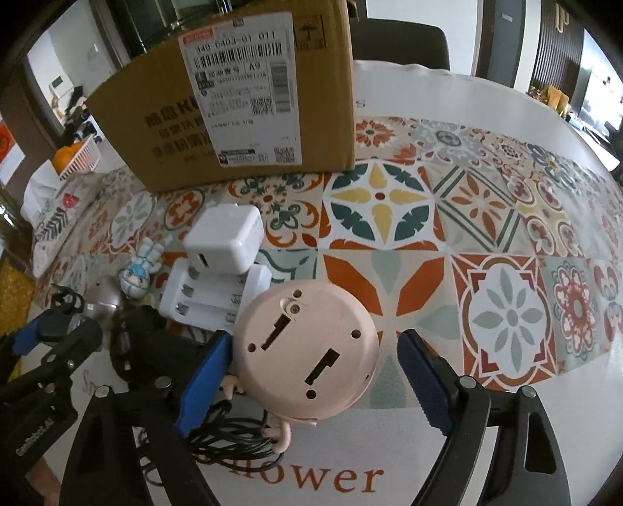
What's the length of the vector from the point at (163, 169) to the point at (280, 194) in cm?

12.3

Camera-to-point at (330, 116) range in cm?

14.1

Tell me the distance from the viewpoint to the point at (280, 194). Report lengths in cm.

19.4

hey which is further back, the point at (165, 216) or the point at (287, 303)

point at (165, 216)

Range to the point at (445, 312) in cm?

13.2

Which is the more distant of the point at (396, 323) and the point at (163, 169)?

point at (163, 169)

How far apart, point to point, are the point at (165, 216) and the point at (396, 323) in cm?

23.2

